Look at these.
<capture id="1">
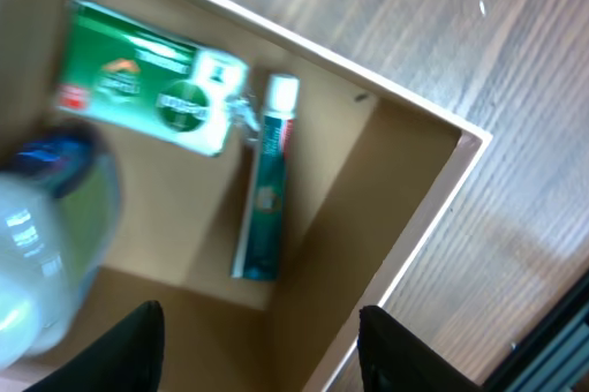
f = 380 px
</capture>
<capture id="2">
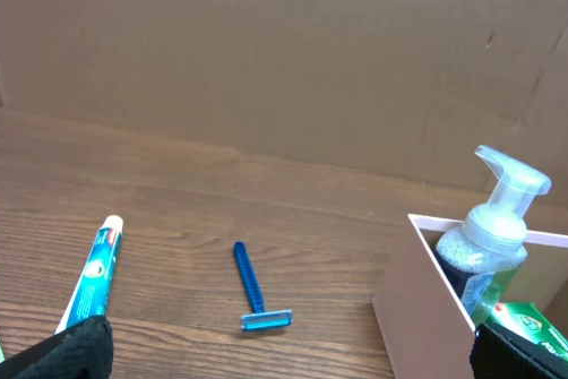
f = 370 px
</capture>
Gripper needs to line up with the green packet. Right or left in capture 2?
Right

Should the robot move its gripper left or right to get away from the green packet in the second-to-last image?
Right

